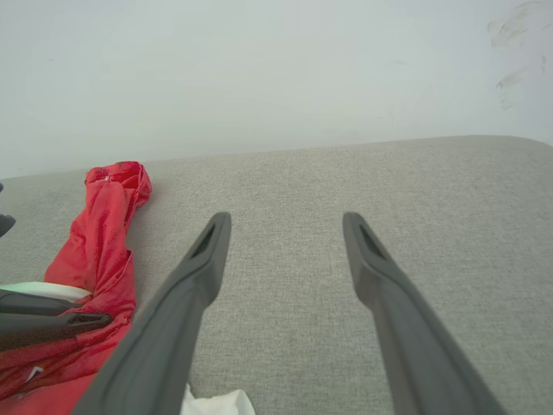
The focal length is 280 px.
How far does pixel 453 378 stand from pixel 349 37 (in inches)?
21.26

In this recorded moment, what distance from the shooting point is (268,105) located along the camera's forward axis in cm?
55.8

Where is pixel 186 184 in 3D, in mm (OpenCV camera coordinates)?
(-119, -32, 376)

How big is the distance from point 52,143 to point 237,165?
0.551m

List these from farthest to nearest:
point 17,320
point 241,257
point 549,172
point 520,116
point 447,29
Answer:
1. point 520,116
2. point 447,29
3. point 549,172
4. point 241,257
5. point 17,320

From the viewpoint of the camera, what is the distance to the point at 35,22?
50.1cm

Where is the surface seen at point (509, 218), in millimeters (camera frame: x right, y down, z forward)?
(220, 10, 254)

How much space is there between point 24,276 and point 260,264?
0.245m

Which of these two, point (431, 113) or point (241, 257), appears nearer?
point (241, 257)

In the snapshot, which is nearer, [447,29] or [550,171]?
[550,171]

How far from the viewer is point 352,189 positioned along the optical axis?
31.5 centimetres

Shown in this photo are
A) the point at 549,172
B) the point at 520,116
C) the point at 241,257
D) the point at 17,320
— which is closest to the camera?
the point at 17,320

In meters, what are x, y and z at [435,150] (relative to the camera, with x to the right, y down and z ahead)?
(0.214, -0.077, 0.369)

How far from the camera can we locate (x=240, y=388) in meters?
0.176

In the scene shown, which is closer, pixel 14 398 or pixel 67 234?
pixel 14 398

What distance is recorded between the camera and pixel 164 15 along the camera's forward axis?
0.479 m

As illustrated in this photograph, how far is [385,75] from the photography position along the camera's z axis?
504 mm

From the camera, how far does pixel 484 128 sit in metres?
0.545

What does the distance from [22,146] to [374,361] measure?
2.897 ft

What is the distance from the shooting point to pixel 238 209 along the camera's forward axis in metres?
0.313

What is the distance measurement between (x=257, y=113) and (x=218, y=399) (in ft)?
1.664

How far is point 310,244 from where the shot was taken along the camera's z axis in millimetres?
257

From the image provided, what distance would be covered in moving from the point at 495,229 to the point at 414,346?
24.8 cm
